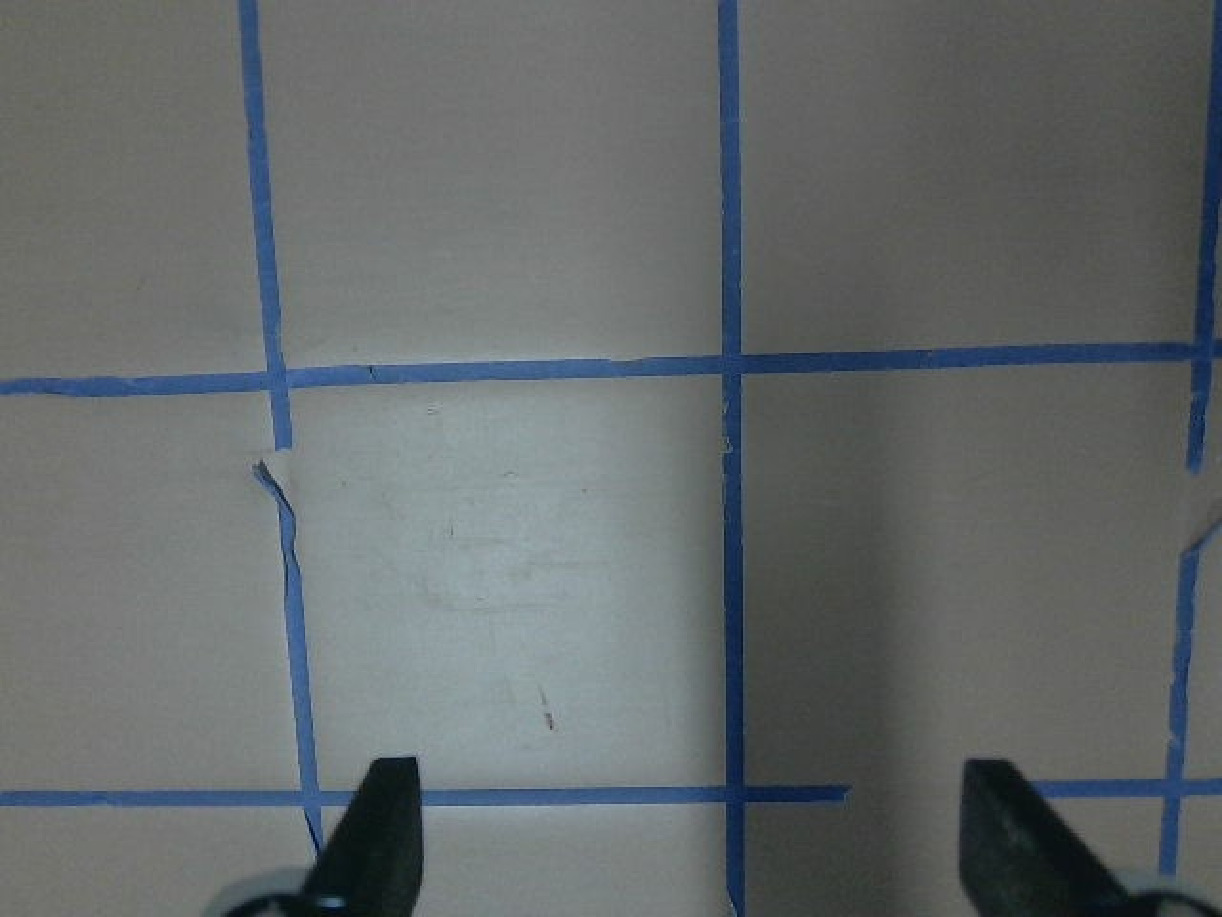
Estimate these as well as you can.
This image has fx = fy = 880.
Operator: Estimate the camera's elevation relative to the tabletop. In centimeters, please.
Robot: The camera is at 47cm.
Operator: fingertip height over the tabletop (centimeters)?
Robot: The drop is 32cm.
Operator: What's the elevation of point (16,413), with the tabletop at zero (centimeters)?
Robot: Its height is 0cm.
